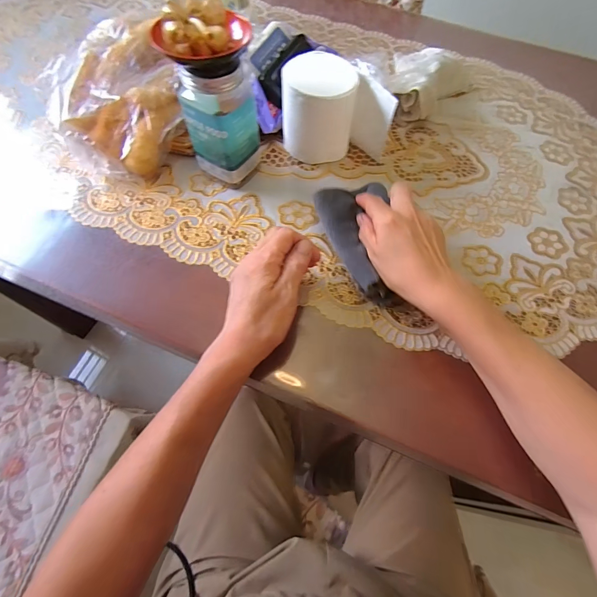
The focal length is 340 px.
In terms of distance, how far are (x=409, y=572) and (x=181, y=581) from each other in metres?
0.30

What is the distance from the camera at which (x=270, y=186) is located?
1.879 feet

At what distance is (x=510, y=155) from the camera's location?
19.42 inches

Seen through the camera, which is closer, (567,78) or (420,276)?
(420,276)

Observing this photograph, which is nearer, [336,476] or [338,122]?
[338,122]

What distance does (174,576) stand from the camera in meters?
0.46

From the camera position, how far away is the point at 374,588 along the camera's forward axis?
0.42 meters

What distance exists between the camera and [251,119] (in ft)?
1.28

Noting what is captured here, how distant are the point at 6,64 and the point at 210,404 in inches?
27.22

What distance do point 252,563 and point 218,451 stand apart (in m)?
0.15

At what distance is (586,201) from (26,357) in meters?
1.19

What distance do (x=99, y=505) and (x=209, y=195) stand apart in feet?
1.12

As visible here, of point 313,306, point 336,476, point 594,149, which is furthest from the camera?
point 336,476

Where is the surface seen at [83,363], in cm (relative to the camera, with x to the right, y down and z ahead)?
(-73.7, 22.2, 123.0)

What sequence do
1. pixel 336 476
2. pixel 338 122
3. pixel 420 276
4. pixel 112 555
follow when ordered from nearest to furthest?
pixel 112 555 → pixel 420 276 → pixel 338 122 → pixel 336 476

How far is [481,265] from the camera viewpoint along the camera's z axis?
40.9cm

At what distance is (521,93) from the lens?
56.2 centimetres

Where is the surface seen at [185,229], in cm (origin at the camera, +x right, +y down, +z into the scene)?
(-13.8, -8.7, 42.4)

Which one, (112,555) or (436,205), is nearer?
(112,555)

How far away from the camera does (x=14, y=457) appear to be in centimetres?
62.5

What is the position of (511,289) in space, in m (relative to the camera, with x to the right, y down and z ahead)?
(0.251, -0.012, 0.393)

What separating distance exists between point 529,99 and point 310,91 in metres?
0.42

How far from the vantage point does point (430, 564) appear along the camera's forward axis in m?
0.48
